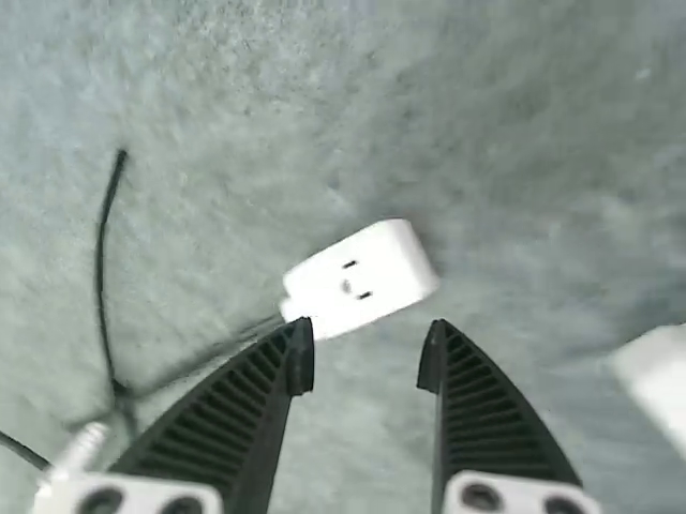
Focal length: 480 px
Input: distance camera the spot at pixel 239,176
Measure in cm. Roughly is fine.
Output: Roughly 21 centimetres.
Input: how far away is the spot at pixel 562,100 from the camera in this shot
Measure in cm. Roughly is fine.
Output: Roughly 16 centimetres.
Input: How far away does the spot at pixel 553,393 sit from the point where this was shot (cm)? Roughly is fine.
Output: Roughly 17 centimetres.
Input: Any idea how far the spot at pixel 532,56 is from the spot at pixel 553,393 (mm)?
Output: Roughly 115 millimetres.
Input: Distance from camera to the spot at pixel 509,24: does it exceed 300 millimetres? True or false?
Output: False.
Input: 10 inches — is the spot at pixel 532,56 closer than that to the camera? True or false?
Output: True.
